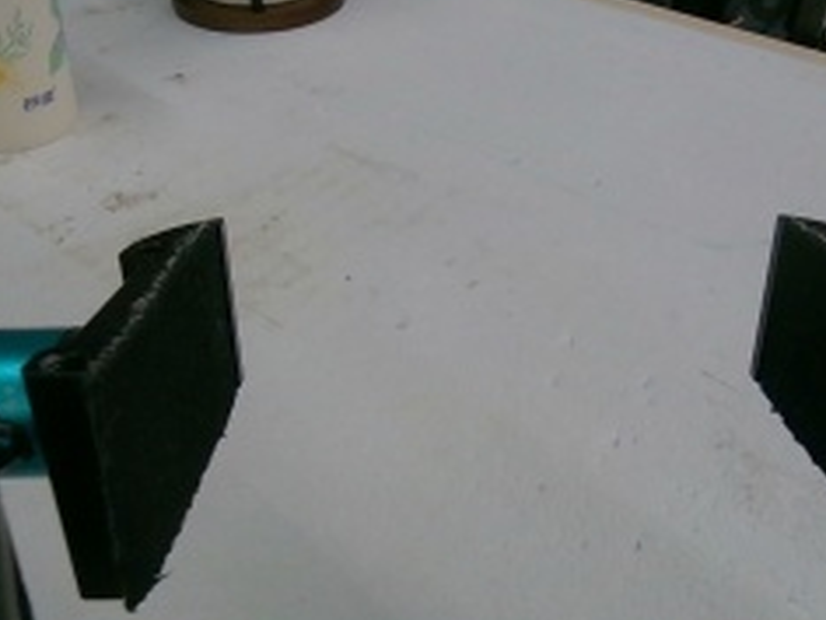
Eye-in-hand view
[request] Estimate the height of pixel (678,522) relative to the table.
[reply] approx. 0.0 cm
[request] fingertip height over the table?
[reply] approx. 9.5 cm
